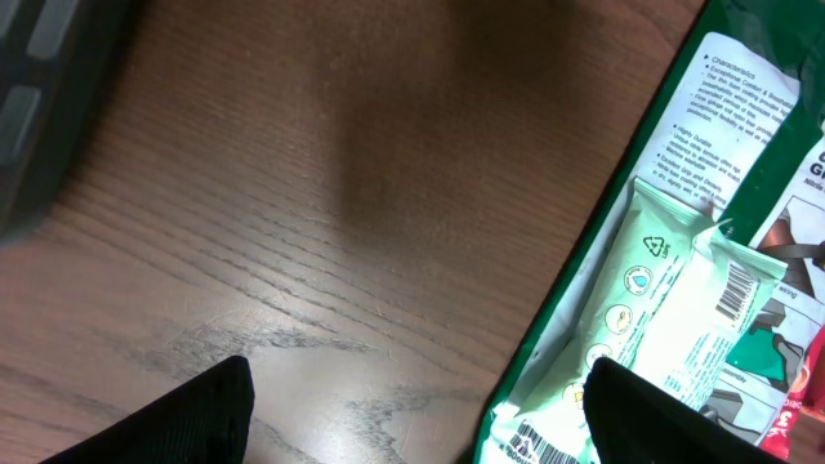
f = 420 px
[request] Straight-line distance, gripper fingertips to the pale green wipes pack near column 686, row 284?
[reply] 14.9 centimeters
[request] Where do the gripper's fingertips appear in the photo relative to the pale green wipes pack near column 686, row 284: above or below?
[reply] below
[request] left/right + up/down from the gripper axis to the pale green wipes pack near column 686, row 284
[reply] right 12.0 centimeters, down 2.8 centimeters
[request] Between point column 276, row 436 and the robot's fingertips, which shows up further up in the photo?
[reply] the robot's fingertips
